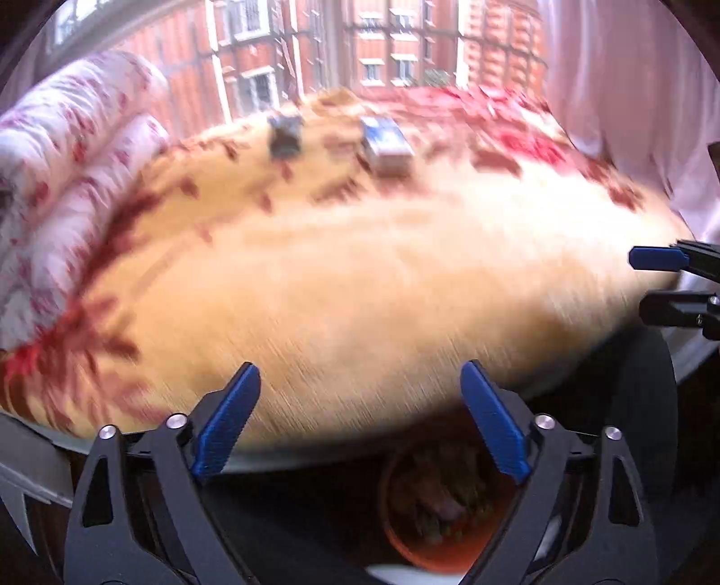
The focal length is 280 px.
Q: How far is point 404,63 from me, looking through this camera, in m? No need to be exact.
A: Around 0.62 m.
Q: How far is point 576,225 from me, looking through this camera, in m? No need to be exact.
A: Around 0.22 m.
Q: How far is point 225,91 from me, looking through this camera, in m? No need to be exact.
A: Around 0.57 m.
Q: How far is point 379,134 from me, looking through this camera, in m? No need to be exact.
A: Around 0.33 m.
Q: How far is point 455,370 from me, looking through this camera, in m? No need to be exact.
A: Around 0.15 m.
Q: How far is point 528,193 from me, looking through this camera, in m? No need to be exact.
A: Around 0.29 m.
